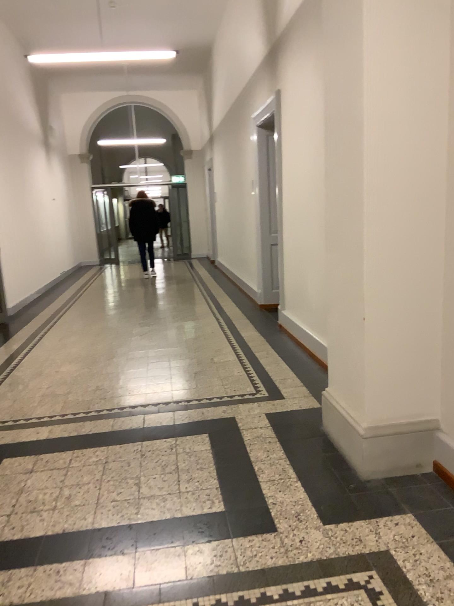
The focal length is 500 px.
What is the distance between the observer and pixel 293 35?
14.7 feet

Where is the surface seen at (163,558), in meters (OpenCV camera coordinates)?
(-0.25, 1.05, 2.01)

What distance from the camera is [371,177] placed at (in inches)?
89.6

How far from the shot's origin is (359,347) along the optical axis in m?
2.46

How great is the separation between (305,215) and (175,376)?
1881 mm

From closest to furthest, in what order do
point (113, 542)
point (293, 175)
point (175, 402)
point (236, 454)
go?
point (113, 542) → point (236, 454) → point (175, 402) → point (293, 175)

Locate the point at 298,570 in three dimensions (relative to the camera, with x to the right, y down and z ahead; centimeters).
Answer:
(27, 104, 190)

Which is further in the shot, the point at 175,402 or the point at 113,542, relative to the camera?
the point at 175,402

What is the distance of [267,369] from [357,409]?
64.5 inches

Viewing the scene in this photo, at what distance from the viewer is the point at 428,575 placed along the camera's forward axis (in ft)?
6.05

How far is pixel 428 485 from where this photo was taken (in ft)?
7.86

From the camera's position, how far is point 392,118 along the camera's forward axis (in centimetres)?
226

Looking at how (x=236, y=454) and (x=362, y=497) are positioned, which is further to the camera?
(x=236, y=454)

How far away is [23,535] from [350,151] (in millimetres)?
2333

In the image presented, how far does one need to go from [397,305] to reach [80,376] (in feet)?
9.35

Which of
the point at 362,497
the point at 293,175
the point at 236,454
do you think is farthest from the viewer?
the point at 293,175

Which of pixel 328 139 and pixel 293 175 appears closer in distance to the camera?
pixel 328 139

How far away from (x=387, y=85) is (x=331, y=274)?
1.00 m

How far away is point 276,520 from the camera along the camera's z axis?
2.20 meters

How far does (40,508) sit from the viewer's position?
2400 mm

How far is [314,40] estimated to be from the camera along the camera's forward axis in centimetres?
386

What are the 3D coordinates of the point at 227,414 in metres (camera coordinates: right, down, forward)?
(0.01, 0.79, 3.37)

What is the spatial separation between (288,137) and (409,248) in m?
2.71
